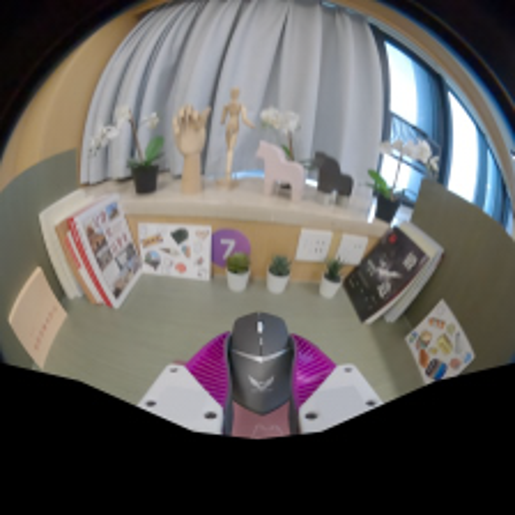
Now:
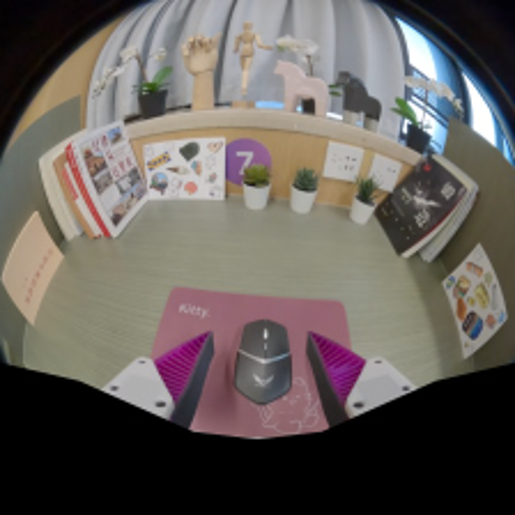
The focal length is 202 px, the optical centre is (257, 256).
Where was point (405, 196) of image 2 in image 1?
[371, 268]
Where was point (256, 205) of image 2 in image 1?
[237, 287]
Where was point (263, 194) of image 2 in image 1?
[243, 280]
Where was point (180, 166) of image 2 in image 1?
[171, 248]
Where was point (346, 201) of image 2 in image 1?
[316, 277]
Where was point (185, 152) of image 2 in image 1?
[175, 236]
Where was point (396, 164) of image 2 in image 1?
[363, 239]
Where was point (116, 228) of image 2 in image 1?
[117, 300]
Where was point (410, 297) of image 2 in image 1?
[370, 358]
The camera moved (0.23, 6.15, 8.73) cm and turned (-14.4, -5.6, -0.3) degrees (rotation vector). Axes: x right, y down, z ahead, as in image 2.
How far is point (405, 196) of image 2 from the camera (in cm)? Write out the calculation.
In image 1: (371, 268)
Lens distortion: too large to triangulate
Estimated depth ≈ 37.9 cm
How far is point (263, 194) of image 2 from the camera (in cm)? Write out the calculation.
In image 1: (243, 280)
Lens distortion: small
Without the rotation = (243, 280) rotated by (14.4, 5.6, 0.3) degrees = (263, 229)
Parallax in y = 229 − 194 = 35 px
Pixels from centre = 229 − 256 = -27 px
Depth = (focal length × move down − pixels from centre × move ahead) ÷ parallax = (202 × 6.15 − (-27) × 8.73) ÷ 35 = (1242.3 − (-235.71)) ÷ 35 = 1478.01 ÷ 35 = 42.2 cm
